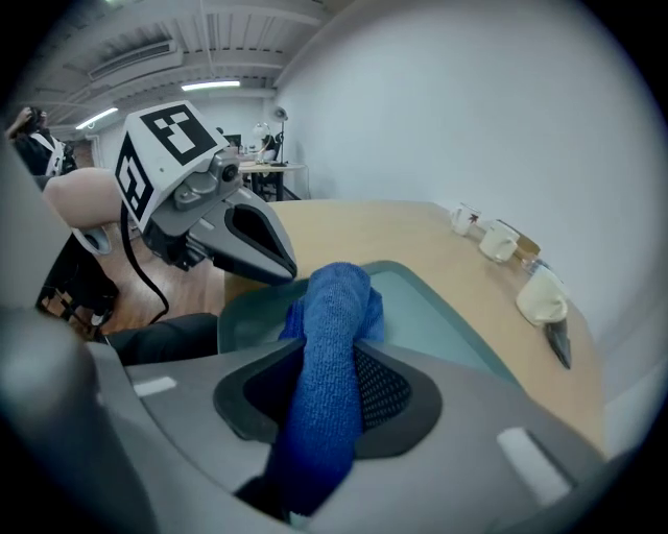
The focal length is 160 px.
I want the depth gap: how far behind the spot at 425,343 is the tray at 444,318 in centimetres? Answer in a sentence.
Relative to the camera, the tray at 444,318 is deeper than the spot at 425,343 by 2.6 centimeters.
Can you tell how far the cloth at 336,335 is from the camera in centimetres? Answer in a sentence.
From where the picture was taken, the cloth at 336,335 is about 9.1 centimeters away.
I'm checking: the spot at 272,367 further than 10 centimeters from the camera?
No.
Estimate the true distance between the cloth at 336,335 and the tray at 444,318. Answer in centimetres. Answer in a sentence.
The tray at 444,318 lies at a distance from the cloth at 336,335 of about 15.7 centimeters.
